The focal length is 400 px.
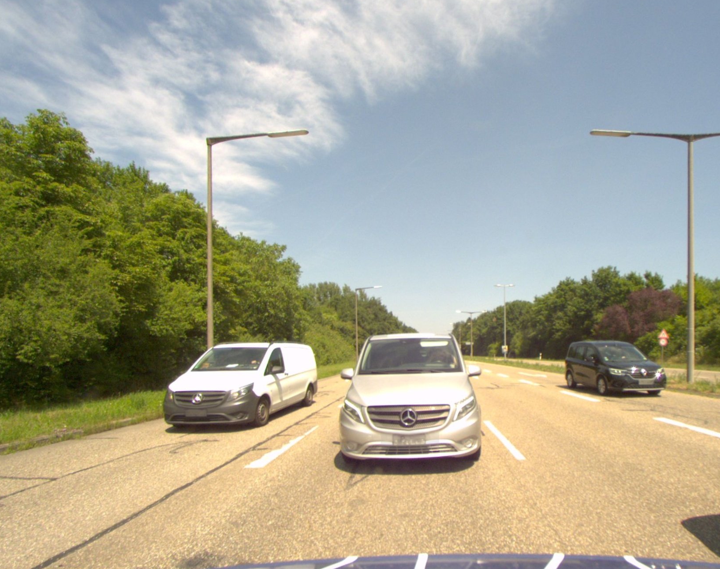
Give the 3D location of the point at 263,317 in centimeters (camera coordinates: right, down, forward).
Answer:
(-685, 262, 3115)

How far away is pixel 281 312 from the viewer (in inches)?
1266

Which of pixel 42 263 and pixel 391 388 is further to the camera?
pixel 42 263

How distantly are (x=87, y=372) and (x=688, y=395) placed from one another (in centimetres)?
2051

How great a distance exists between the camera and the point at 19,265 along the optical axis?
1266 cm

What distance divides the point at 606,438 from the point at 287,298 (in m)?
27.3

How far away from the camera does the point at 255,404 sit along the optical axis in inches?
325

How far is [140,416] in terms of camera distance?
10335 millimetres

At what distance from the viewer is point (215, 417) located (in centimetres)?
787

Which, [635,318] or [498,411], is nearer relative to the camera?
[498,411]

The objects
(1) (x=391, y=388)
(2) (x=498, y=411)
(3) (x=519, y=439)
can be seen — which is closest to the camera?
(1) (x=391, y=388)

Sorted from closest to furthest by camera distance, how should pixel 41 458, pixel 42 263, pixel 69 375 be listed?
pixel 41 458 < pixel 42 263 < pixel 69 375

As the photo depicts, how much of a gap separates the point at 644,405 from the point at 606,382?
160 centimetres

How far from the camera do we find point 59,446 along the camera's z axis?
7.89 metres

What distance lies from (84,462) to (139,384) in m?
12.7

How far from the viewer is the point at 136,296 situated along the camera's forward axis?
16437 millimetres

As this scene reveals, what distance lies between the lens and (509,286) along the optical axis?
4347cm

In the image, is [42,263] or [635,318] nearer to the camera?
[42,263]

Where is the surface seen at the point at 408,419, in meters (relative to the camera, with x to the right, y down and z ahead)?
(0.60, 1.62, 4.62)

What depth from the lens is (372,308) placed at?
80468mm

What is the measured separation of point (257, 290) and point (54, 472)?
2516cm

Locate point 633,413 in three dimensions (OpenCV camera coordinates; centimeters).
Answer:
(669, 308, 852)

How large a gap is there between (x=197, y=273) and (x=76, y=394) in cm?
754
